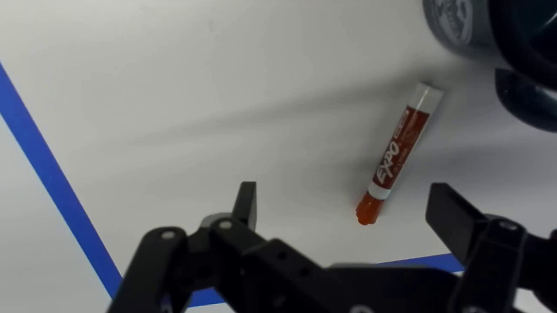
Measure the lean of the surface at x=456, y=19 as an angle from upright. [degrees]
4
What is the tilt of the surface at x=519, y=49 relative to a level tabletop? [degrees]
4
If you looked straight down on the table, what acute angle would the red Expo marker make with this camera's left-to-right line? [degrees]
71
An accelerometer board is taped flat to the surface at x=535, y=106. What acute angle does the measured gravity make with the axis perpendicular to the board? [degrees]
72
